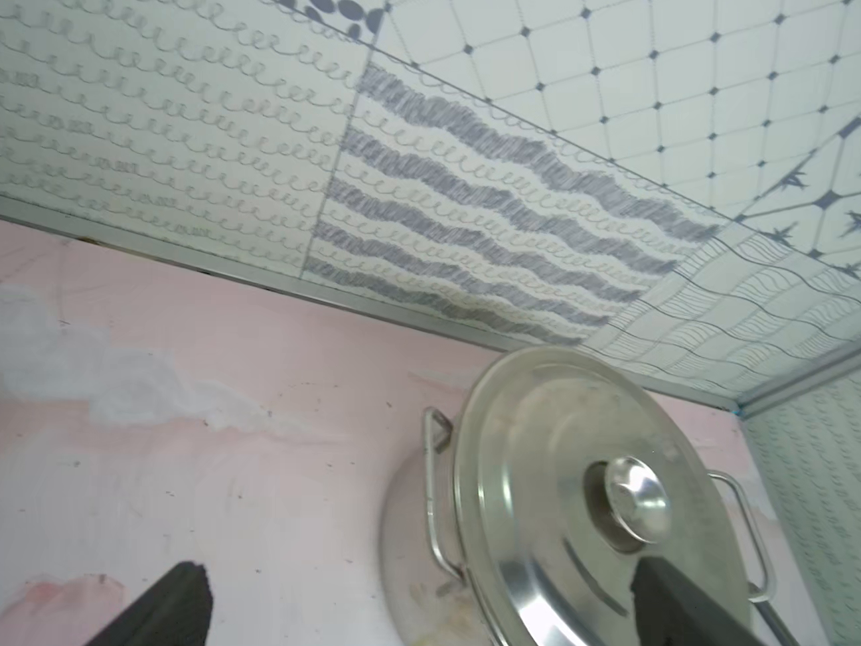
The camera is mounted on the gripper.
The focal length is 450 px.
Does the round steel lid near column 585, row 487 lie closer than 60 centimeters to the tips of the claw? Format: JSON -> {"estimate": true}
